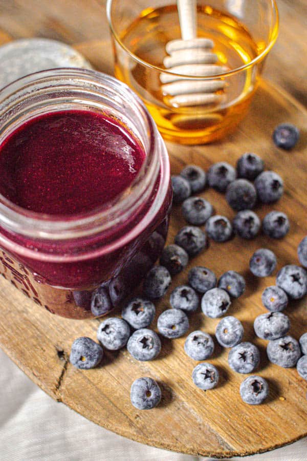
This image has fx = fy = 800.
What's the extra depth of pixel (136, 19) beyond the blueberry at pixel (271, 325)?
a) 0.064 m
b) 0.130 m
a
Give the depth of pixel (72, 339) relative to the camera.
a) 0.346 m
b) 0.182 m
a
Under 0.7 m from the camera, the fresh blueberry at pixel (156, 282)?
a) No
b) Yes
b
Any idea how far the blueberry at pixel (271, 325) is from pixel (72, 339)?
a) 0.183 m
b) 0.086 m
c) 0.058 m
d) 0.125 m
b
